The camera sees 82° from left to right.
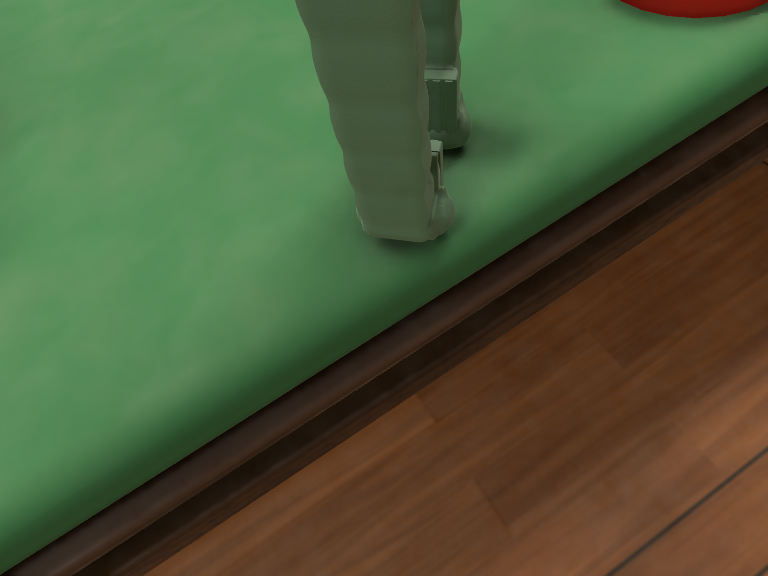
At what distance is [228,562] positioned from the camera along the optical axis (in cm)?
82.5

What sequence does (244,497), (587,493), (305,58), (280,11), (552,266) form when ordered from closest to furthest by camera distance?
1. (305,58)
2. (280,11)
3. (244,497)
4. (552,266)
5. (587,493)

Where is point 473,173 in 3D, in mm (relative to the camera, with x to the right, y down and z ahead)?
(43, -55, 214)

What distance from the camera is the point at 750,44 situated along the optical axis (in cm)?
23.0

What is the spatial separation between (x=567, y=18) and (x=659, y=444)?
820 mm

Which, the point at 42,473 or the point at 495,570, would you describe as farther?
the point at 495,570

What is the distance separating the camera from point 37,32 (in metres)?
0.33

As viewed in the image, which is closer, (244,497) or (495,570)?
(244,497)

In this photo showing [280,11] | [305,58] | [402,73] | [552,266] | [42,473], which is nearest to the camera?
[402,73]

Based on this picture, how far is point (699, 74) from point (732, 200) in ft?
3.38

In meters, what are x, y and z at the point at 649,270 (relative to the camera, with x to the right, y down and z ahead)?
(0.584, -0.039, 0.974)

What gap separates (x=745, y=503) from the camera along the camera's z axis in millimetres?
757

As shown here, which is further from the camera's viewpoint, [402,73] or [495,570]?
[495,570]

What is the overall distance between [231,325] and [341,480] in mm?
760

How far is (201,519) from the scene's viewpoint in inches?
24.54

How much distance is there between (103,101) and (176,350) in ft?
0.63

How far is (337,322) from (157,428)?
3.39 inches

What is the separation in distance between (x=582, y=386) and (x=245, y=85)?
2.759ft

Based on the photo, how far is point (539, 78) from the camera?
237 mm

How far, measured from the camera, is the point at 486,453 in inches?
33.44

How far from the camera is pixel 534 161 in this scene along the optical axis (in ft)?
0.70

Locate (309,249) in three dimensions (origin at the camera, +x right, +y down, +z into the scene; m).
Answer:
(-0.035, -0.018, 0.207)

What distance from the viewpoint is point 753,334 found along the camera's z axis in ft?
2.89
